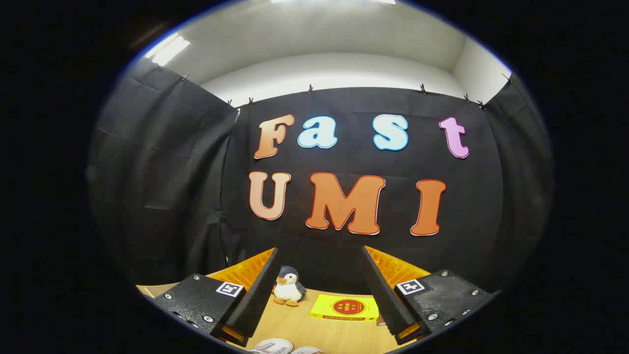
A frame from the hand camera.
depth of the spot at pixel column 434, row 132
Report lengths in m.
0.630 m.
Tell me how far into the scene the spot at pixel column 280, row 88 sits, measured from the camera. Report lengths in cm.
113.7 cm.
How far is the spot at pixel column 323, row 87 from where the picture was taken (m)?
0.992 m.
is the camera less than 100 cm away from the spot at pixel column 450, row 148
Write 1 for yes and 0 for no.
1
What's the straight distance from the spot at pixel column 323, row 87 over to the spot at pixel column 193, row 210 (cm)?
136.1 cm.
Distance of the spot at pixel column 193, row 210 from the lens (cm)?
83.9 cm.
